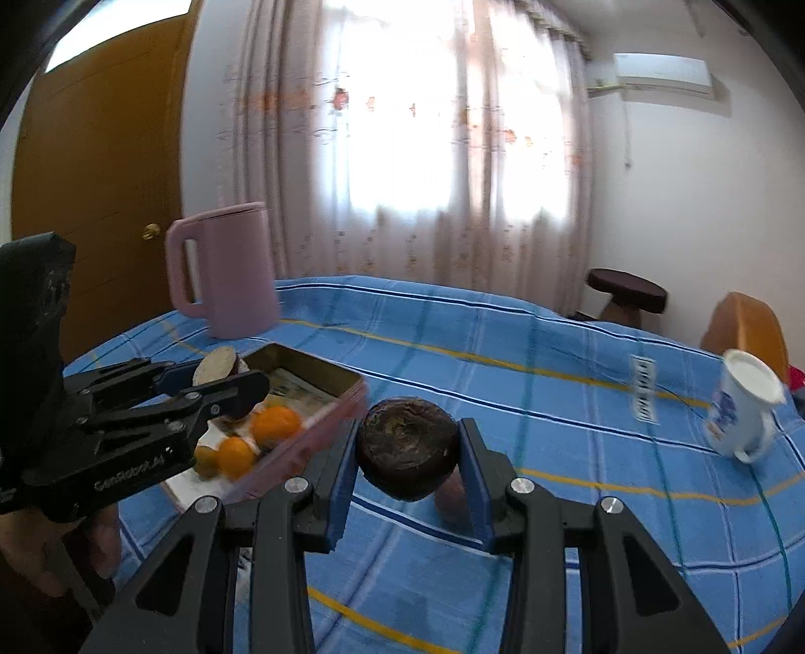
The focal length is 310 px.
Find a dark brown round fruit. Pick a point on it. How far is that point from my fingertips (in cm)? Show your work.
Where the fingertips would meet: pixel (408, 431), depth ≈ 12.9 cm
Dark brown round fruit: pixel (408, 453), depth ≈ 10.1 cm
Forward = object depth − fingertip depth = 10.1 − 12.9 = -2.8 cm
Right of the fingertips ≈ 0.0 cm
Down from the fingertips ≈ 0.0 cm
Distance = √(forward² + right² + down²) = √((-2.8)² + 0.0² + 0.0²) = 2.8 cm
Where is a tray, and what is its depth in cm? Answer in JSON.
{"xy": [322, 373], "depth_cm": 31.3}
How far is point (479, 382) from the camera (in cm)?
34.1
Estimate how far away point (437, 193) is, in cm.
128.2
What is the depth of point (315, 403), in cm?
31.0
